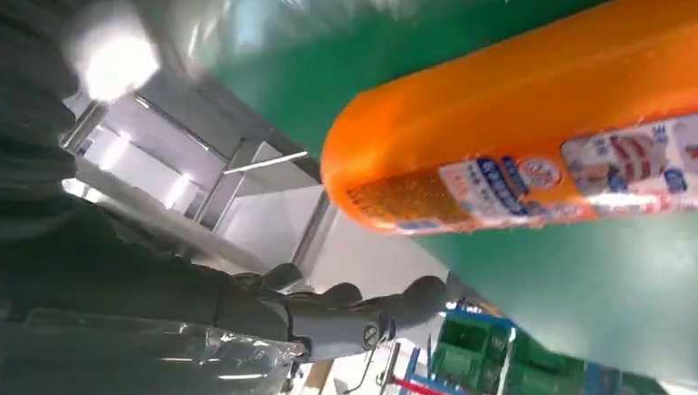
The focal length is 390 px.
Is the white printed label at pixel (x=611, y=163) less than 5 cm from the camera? nope
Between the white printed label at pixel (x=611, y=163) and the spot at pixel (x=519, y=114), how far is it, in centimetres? The estimated distance from the white printed label at pixel (x=611, y=163) to the spot at pixel (x=519, y=114) is 3.3 cm.
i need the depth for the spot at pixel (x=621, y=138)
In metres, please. The spot at pixel (x=621, y=138) is at a depth of 0.118 m.
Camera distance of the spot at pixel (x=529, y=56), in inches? The z-distance from the camera to the spot at pixel (x=529, y=56) is 5.3 in.
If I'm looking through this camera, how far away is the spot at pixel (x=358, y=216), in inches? The depth of the spot at pixel (x=358, y=216) is 8.8 in.
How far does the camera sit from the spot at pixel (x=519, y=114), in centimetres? Measured from the camera, the spot at pixel (x=519, y=114) is 13.4 cm away.
